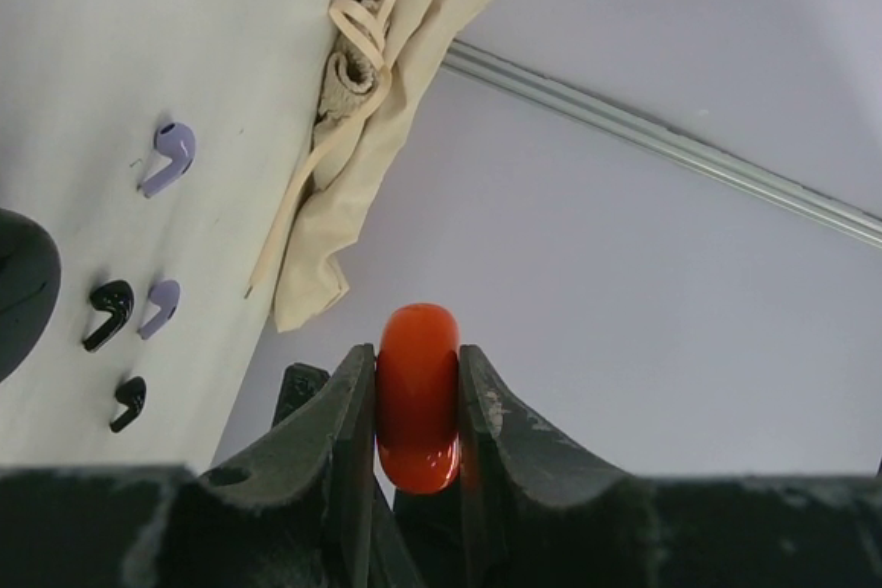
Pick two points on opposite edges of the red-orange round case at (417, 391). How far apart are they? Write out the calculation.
True size: about 4.6 cm
Opposite edges: (414, 305), (422, 494)
Size in pixels = sqrt((422 - 414)^2 + (494 - 305)^2) = 189 px
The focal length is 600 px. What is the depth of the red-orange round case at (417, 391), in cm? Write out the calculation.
Distance = focal length * true size / size in pixels = 600 * 4.6 / 189 = 14.6 cm
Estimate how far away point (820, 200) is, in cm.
85.0
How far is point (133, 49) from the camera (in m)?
0.194
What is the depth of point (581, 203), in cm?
84.0
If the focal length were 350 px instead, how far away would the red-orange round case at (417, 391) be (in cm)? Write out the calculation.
Distance = focal length * true size / size in pixels = 350 * 4.6 / 189 = 8.5 cm
